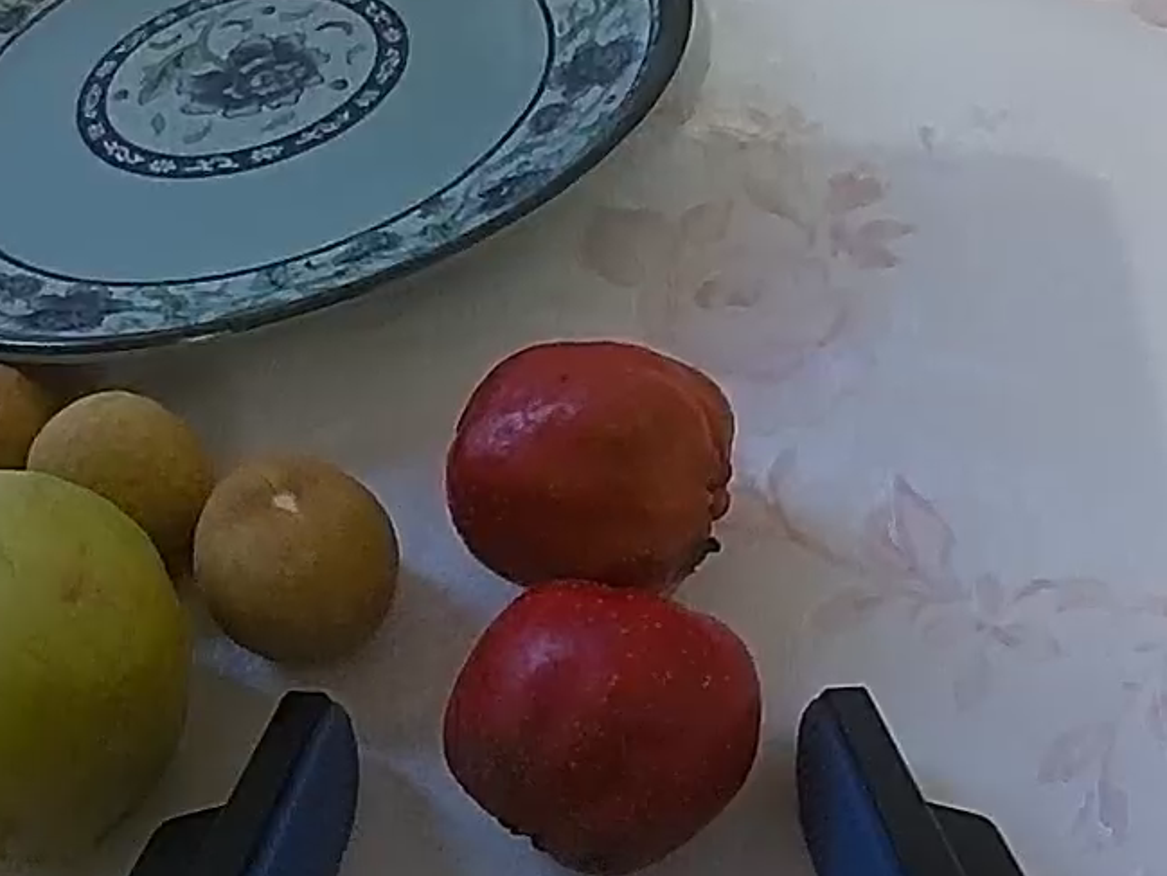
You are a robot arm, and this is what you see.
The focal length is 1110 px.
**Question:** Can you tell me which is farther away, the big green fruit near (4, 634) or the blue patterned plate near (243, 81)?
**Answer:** The blue patterned plate.

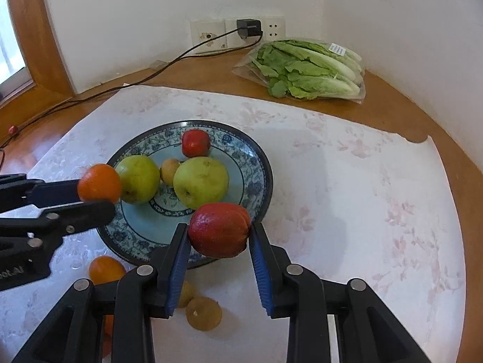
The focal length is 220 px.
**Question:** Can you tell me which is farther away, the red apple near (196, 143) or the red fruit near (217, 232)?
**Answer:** The red apple.

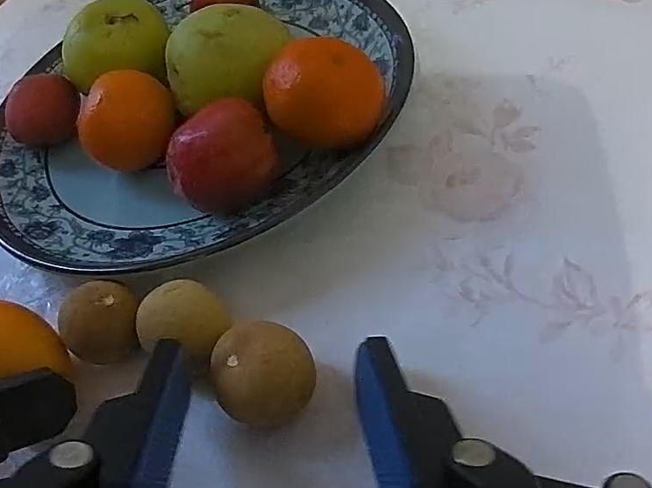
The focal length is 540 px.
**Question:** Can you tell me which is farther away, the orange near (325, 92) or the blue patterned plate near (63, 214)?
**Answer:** The blue patterned plate.

